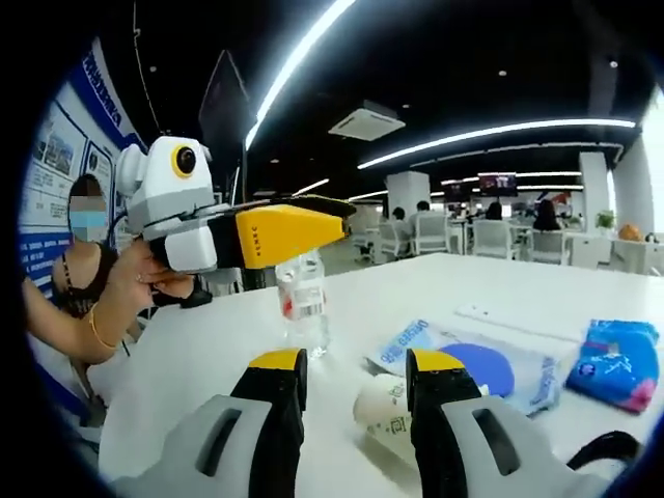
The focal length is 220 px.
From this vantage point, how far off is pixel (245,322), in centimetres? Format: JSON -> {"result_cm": 38.5}
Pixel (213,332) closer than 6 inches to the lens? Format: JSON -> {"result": false}
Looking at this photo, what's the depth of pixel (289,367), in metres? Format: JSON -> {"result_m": 0.083}
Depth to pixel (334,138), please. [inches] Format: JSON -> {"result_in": 153.3}
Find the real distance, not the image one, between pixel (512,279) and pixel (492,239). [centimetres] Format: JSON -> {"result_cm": 205.3}
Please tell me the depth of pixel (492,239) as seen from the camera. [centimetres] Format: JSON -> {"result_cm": 219.8}
